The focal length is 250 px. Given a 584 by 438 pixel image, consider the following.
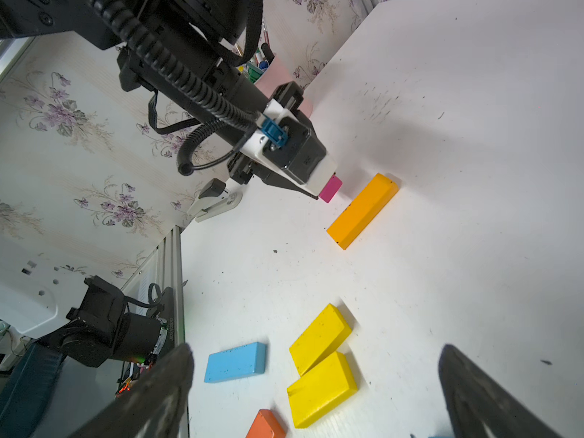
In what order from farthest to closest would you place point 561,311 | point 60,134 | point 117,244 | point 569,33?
point 117,244, point 60,134, point 569,33, point 561,311

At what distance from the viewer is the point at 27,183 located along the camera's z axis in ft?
1.77

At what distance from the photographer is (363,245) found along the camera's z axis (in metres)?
0.26

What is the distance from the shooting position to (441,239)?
212 mm

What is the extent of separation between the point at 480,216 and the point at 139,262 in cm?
76.1

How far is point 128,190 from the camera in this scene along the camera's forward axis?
609mm

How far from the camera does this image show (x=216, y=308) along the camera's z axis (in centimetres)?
38.3

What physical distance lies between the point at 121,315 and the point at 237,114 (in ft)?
1.28

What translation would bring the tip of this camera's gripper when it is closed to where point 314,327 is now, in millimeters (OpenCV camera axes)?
(15, 49, 144)

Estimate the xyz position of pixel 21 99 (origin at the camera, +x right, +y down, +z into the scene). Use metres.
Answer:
(-0.492, -0.205, 0.486)

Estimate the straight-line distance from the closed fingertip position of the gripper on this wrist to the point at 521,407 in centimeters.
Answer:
6.3

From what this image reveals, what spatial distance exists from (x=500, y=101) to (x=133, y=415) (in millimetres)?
348

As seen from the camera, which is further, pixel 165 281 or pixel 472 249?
pixel 165 281

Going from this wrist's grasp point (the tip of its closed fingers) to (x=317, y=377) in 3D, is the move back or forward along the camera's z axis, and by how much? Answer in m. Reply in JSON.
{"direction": "forward", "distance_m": 0.119}

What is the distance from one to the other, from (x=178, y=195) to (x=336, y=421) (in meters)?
0.60

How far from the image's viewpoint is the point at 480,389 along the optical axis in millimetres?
68

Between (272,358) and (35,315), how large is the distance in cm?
27.5

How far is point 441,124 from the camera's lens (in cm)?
27.1

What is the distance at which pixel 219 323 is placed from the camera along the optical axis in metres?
0.36

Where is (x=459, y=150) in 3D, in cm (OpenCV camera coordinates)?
(17.4, -6.6, 24.1)

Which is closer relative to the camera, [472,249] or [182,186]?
[472,249]

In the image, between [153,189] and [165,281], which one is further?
[153,189]

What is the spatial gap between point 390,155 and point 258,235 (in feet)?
0.75

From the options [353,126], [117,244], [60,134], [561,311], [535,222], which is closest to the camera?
[561,311]

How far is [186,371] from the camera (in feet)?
0.31

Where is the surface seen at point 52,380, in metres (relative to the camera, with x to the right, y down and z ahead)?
(-0.589, 0.372, 0.656)

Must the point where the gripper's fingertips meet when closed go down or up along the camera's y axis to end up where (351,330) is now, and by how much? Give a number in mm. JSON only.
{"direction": "down", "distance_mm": 47}
